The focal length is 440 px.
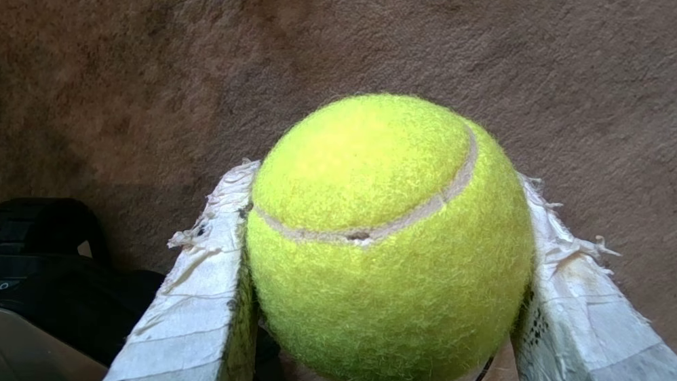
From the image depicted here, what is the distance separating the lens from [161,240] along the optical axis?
0.520 meters

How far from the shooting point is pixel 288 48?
0.457m

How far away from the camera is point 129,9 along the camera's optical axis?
0.453m

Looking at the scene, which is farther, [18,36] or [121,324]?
[18,36]

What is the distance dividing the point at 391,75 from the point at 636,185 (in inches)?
11.94

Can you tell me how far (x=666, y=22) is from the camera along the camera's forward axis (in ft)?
1.444

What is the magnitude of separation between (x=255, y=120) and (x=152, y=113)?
113mm

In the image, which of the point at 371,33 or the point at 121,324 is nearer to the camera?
the point at 121,324

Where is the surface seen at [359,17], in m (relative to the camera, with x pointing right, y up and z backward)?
(0.021, 0.174, -0.446)

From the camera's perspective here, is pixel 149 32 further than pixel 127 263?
No

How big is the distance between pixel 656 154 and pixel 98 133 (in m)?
0.619

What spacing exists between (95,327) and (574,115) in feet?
1.610

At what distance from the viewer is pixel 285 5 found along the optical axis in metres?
0.446

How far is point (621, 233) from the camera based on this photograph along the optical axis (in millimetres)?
501

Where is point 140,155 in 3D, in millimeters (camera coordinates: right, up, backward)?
(-223, 39, -492)

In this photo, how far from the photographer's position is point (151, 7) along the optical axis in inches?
17.76

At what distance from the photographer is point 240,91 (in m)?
0.470

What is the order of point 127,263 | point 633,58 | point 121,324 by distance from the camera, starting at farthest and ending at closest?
point 127,263, point 633,58, point 121,324

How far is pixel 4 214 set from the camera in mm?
423

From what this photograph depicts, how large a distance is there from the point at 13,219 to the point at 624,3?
0.637m

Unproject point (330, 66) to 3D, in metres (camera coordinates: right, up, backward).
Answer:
(-0.009, 0.129, -0.460)

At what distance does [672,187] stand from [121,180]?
62.8 cm

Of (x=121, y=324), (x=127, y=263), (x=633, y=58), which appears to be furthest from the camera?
(x=127, y=263)
